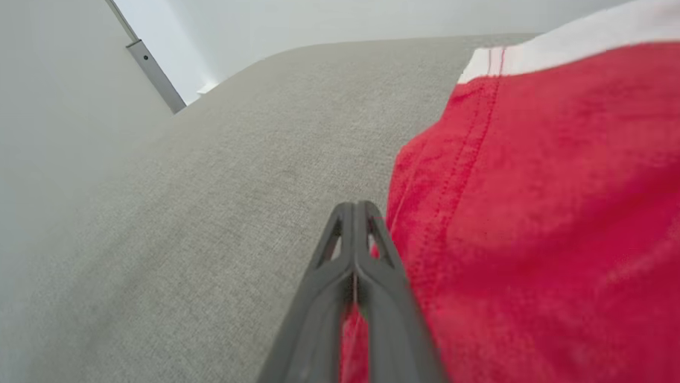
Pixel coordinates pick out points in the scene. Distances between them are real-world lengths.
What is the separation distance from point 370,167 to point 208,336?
0.128 metres

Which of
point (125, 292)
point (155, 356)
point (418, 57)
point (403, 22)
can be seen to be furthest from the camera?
point (403, 22)

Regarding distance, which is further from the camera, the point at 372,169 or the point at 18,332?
the point at 18,332

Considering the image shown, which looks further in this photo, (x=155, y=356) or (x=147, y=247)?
(x=147, y=247)

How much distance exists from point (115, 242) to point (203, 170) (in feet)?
0.304

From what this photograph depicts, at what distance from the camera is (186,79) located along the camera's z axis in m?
1.140

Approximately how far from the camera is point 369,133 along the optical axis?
0.254 meters

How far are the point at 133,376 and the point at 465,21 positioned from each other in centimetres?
57.9

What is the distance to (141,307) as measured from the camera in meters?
0.235

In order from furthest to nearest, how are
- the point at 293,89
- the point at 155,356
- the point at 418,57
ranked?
the point at 293,89 > the point at 418,57 > the point at 155,356

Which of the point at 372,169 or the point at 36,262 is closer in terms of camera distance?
the point at 372,169

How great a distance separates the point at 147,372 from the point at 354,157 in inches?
6.56

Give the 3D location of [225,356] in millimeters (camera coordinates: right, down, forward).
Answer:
(-55, 78, 174)

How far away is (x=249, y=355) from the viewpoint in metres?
0.167

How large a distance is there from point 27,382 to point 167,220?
13.3cm

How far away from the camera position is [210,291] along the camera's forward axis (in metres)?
0.212

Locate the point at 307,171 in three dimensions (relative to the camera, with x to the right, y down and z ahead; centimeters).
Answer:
(-2.2, -1.4, 25.1)

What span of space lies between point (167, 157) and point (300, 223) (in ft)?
0.878

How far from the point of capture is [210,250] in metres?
0.241

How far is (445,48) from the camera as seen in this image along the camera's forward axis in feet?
1.065

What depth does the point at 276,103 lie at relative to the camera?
1.275 ft

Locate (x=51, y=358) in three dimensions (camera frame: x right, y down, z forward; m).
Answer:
(-0.184, 0.106, 0.236)

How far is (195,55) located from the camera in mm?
1134
